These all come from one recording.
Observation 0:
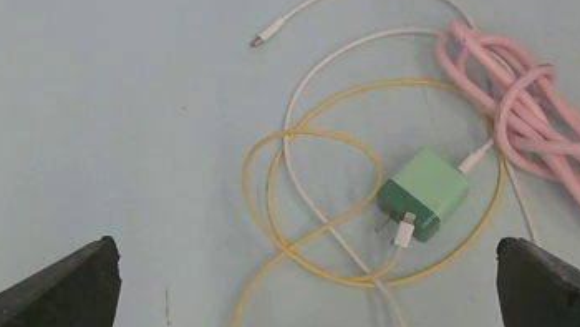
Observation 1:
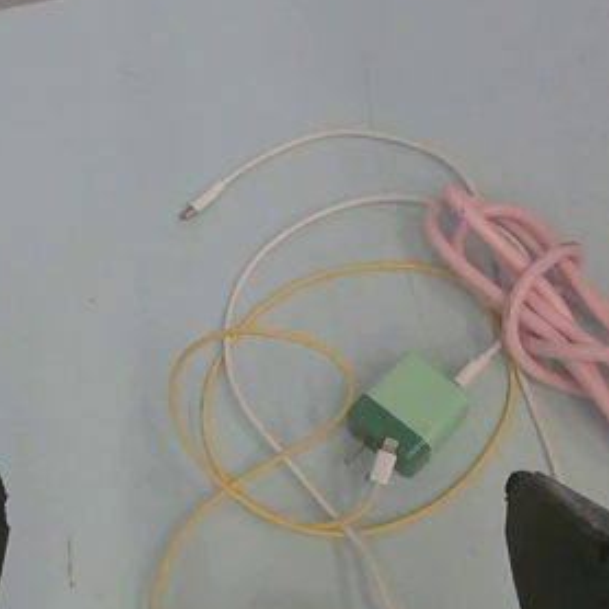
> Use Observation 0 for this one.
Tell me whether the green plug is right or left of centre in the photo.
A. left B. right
B
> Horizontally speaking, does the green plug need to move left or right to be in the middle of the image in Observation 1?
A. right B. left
B
